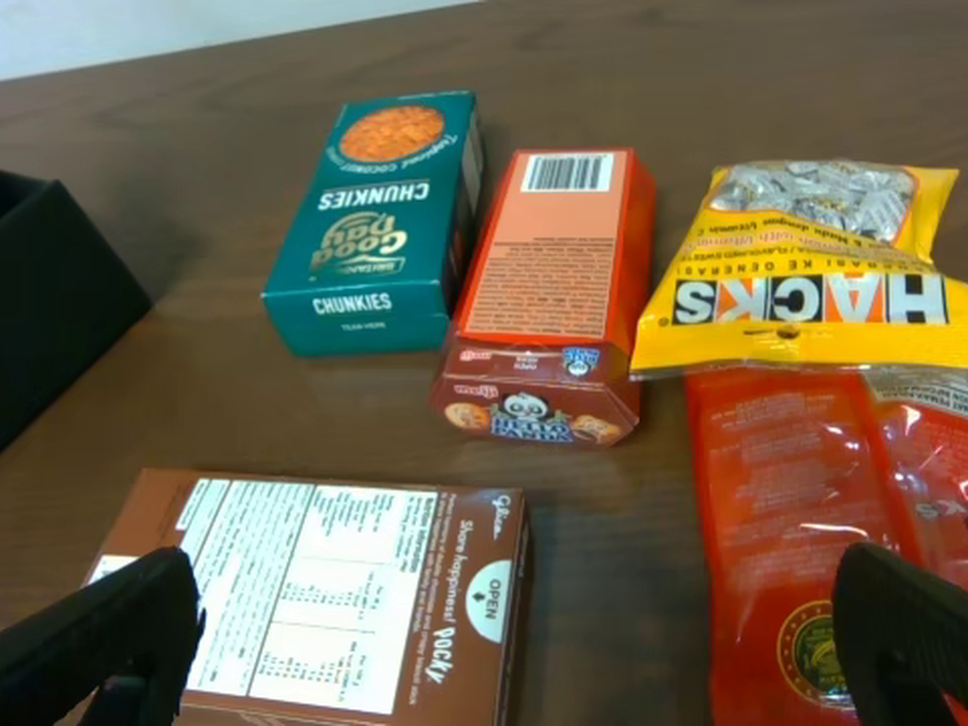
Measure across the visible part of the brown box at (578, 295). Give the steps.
Actual size ≈ 7.0 cm
Opposite edges: (468, 287), (643, 300)
Apparent size = √((643 - 468)² + (300 - 287)²) = 175 px
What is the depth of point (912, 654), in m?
0.077
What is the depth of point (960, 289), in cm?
21.4
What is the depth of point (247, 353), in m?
0.315
